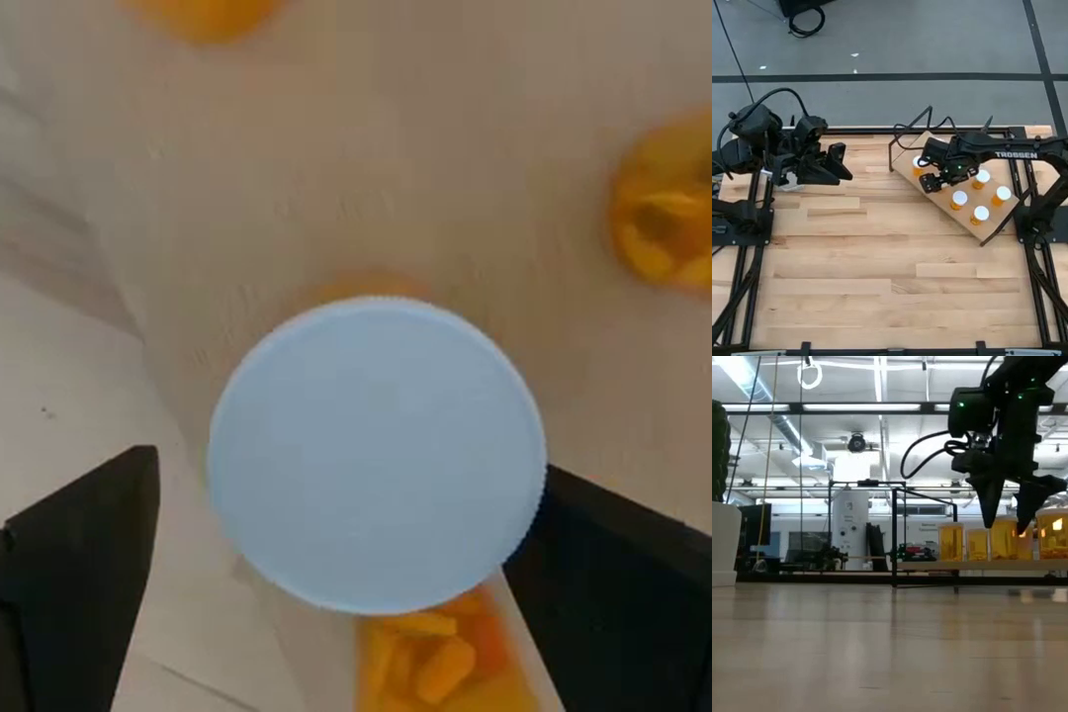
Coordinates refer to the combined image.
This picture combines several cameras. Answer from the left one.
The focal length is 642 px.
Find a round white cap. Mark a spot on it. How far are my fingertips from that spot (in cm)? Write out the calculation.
Where the fingertips would meet: pixel (328, 469), depth ≈ 10.9 cm
Round white cap: pixel (376, 453), depth ≈ 8.0 cm
Forward = object depth - fingertip depth = 8.0 - 10.9 = -2.9 cm
Right of the fingertips ≈ 0.3 cm
Down from the fingertips ≈ -0.7 cm
Total distance = sqrt(forward^2 + right^2 + down^2) = sqrt((-2.9)^2 + 0.3^2 + (-0.7)^2) = 3.0 cm
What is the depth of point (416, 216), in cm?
14.1
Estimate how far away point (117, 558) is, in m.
0.083
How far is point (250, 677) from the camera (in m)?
0.231
